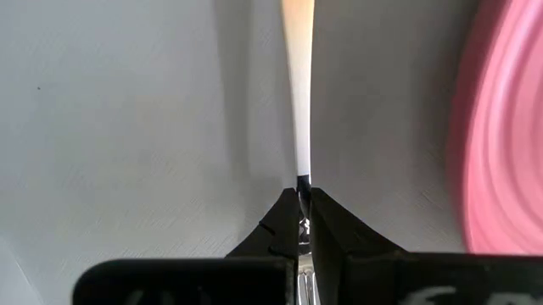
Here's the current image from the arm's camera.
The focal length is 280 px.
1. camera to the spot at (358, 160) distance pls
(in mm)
113 mm.
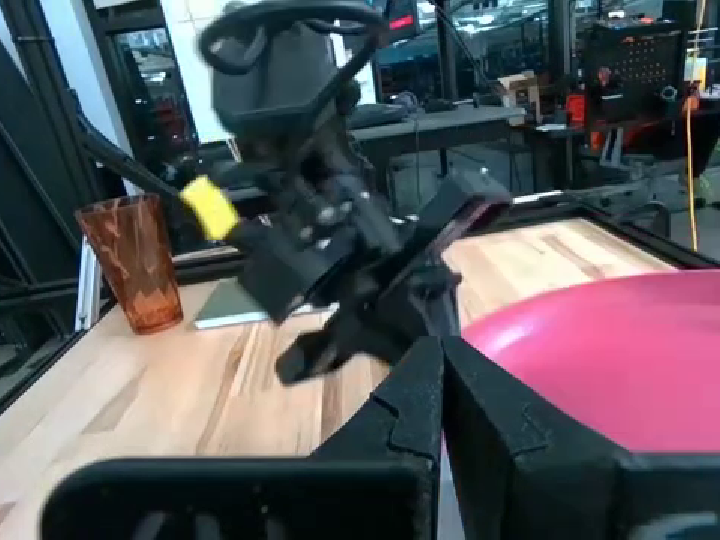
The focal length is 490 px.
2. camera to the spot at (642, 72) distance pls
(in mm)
2550 mm.
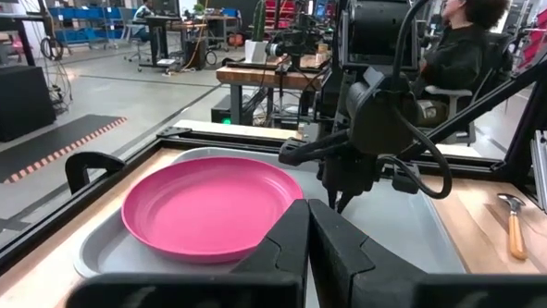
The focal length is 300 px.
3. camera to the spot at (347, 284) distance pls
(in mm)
62 mm.
